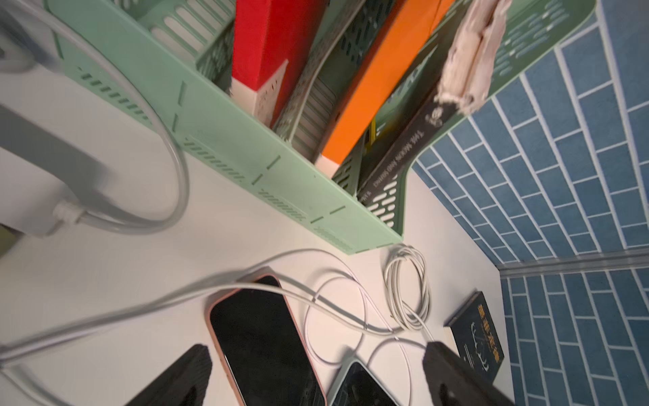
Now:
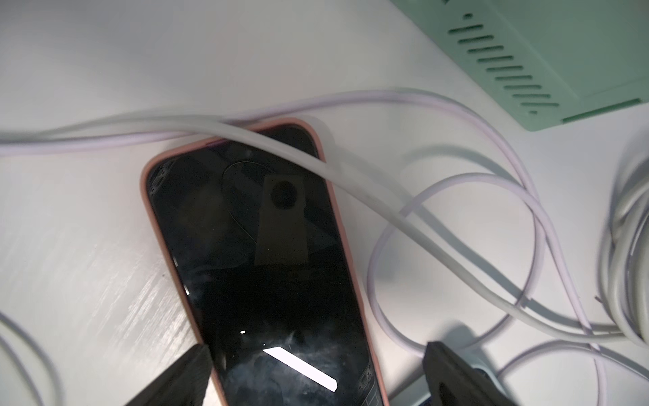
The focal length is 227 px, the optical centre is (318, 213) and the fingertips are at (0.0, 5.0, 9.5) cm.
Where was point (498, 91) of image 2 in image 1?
[334, 244]
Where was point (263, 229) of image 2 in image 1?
[259, 322]
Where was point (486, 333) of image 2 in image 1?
[357, 346]
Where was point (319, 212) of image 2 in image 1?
[282, 309]
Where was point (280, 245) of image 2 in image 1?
[268, 330]
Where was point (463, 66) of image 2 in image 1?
[320, 237]
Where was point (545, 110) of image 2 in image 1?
[349, 249]
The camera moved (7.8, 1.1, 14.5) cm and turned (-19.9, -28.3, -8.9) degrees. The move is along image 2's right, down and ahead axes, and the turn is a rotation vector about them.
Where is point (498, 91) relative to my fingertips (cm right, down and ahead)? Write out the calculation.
In image 1: (334, 244)
Lens distortion: small, but non-square pixels can throw off triangulation
Depth ≈ 10.8 cm
Right of the camera ≈ 8.6 cm
Down from the camera ≈ -5.4 cm
Offset = (right, down, depth) − fingertips = (8.6, -5.4, 10.8) − (0.0, 5.0, 9.5) = (8.6, -10.4, 1.3) cm
Would the fingertips close on that exact spot? no
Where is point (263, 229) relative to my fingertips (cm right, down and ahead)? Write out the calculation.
In image 1: (259, 322)
Lens distortion: small
Corrected for the turn = (259, 322) rotated by (19.9, 28.3, 8.9) degrees = (366, 233)
Parallax in x = 366 − 263 = 103 px
Pixels from centre = 366 − 318 = 48 px
Depth = (focal length × move right − pixels from centre × move ahead) ÷ parallax = (227 × 7.8 − 48 × 14.5) ÷ 103 = (1770.6 − 696) ÷ 103 = 1074.6 ÷ 103 = 10.4 cm
Right of the camera = (x − centre x) × depth ÷ focal length = (263 − 318) × 10.4 ÷ 227 = -2.5 cm
Down from the camera = (y − centre y) × depth ÷ focal length = (229 − 213) × 10.4 ÷ 227 = 0.7 cm
Offset = (right, down, depth) − fingertips = (-2.5, 0.7, 10.4) − (0.0, 5.0, 9.5) = (-2.5, -4.3, 0.9) cm
Would the fingertips close on that exact spot? no
